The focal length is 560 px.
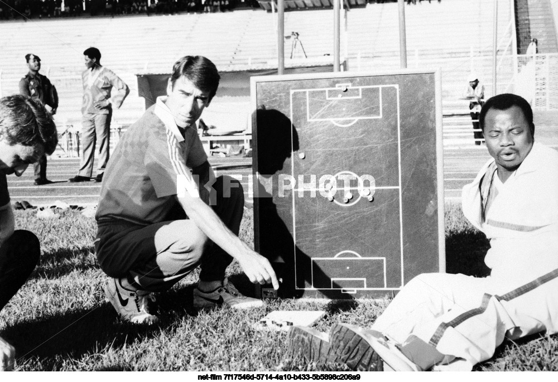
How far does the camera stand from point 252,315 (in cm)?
271

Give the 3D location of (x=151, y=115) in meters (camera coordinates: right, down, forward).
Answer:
(-0.62, -0.37, 2.74)

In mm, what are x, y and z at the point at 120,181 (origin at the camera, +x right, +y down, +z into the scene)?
(-773, -46, 2740)

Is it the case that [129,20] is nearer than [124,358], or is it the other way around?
[124,358]

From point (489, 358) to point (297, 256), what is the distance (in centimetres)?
118

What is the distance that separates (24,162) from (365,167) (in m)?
1.62

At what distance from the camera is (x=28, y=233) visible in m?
2.49

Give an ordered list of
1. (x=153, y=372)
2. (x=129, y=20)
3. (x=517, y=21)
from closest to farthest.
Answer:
(x=153, y=372) < (x=517, y=21) < (x=129, y=20)

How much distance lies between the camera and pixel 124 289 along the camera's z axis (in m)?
2.82

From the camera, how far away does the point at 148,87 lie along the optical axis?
23.6m

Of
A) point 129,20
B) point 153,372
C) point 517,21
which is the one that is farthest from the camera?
point 129,20

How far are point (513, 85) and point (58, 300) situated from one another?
517 inches

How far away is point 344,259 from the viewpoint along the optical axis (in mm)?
2949

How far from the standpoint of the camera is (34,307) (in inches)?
112

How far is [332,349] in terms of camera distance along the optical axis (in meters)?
2.06

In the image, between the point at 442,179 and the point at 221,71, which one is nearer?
the point at 442,179

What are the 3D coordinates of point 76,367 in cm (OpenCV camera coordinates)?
(-77, 67, 213)

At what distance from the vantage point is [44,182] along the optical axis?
834cm

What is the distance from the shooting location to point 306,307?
2.85 meters

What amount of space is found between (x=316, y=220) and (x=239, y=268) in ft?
2.86

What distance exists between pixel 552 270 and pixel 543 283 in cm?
7

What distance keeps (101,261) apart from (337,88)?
58.4 inches
